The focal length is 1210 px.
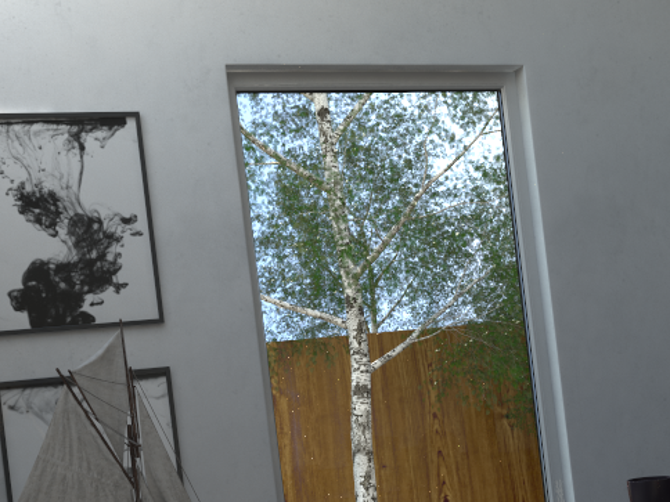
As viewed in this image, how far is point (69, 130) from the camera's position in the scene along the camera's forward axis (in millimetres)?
3306

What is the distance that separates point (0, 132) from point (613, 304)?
1.95 m

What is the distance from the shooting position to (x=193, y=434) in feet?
10.8

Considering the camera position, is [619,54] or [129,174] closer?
[129,174]

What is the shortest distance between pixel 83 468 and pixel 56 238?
2.46 feet

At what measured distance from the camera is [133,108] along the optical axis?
11.1 feet

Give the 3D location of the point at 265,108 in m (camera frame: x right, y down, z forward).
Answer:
(-0.20, -0.41, 3.64)

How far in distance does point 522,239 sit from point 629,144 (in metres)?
0.49

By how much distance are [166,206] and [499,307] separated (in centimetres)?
112

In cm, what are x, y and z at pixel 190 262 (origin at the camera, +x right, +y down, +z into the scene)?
(-40, 3, 338)

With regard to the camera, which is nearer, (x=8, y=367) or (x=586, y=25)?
(x=8, y=367)

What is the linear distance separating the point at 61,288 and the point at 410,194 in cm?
114

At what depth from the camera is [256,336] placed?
342 centimetres

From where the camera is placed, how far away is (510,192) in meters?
3.92

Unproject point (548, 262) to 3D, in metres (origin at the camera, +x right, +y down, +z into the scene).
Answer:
(0.67, 0.04, 3.83)

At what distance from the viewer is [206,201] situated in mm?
3430

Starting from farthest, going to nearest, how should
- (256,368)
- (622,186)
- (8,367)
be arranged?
(622,186) > (256,368) > (8,367)

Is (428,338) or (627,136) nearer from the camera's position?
(428,338)

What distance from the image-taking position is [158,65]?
3439 millimetres

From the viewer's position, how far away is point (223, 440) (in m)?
3.34

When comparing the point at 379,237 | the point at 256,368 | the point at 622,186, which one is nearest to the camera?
the point at 256,368

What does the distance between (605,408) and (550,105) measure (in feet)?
3.19

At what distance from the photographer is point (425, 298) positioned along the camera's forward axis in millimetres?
3747
